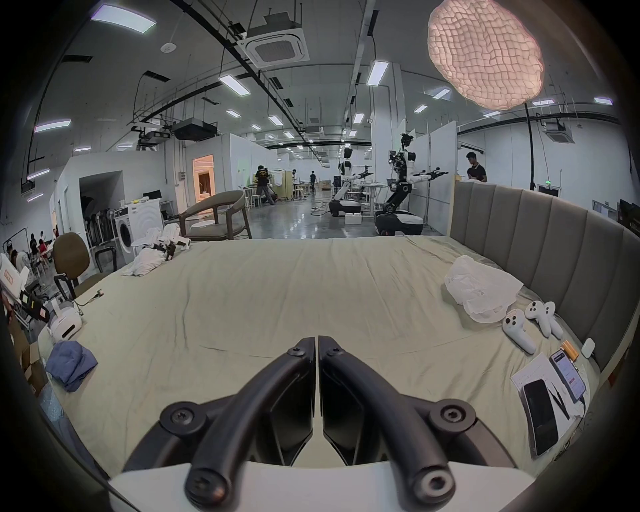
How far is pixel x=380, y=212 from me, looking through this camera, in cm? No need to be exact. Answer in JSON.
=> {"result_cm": 267}
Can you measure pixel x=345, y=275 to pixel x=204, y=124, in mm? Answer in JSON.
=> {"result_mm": 7741}
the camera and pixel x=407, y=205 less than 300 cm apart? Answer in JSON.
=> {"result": false}
